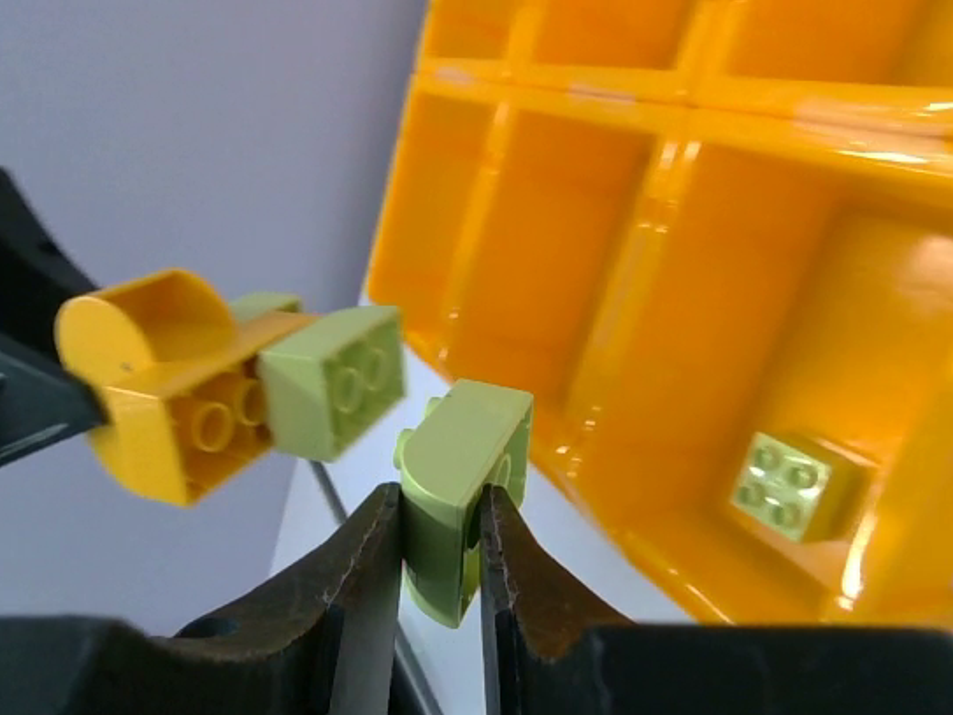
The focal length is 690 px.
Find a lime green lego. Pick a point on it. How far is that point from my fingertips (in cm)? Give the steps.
Where the fingertips would meet: at (441, 500), depth: about 14.9 cm
Lime green lego: at (471, 443), depth: about 14.8 cm
Forward = object depth - fingertip depth = 14.8 - 14.9 = -0.1 cm
Right of the fingertips: about 0.6 cm
Down from the fingertips: about -1.2 cm
Straight-line distance = sqrt(forward^2 + right^2 + down^2) = sqrt((-0.1)^2 + 0.6^2 + (-1.2)^2) = 1.3 cm
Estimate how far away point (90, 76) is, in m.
0.54
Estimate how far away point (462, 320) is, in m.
0.35
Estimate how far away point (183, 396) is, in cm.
17.3
